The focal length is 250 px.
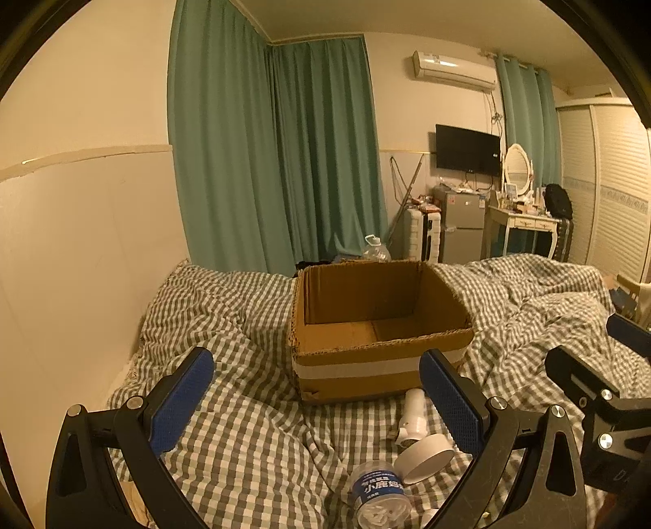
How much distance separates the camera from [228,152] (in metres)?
1.25

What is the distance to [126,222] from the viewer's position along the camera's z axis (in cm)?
55.6

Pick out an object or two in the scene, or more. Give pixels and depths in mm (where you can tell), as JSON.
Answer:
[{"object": "white handheld fan", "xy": [419, 431], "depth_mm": 286}, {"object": "blue label", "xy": [376, 491]}, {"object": "wall", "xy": [81, 264]}]

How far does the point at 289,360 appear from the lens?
1.534 ft

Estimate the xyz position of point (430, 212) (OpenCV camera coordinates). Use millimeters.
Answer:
(932, -539, 1824)

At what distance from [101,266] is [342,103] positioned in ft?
7.58

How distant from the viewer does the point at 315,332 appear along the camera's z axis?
548 mm

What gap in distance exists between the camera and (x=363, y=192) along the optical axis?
2.19m

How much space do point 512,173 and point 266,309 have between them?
2677 mm

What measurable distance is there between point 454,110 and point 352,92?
1005 millimetres

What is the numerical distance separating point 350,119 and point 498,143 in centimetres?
152.1

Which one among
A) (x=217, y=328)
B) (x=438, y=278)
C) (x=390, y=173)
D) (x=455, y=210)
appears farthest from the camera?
(x=390, y=173)

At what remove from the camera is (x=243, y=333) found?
21.63 inches

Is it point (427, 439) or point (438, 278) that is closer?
point (427, 439)

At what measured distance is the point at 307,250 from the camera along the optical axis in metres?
2.60

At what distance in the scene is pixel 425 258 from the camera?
6.509 ft

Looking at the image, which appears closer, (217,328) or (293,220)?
(217,328)

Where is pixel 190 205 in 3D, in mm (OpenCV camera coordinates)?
(-555, -328, 986)
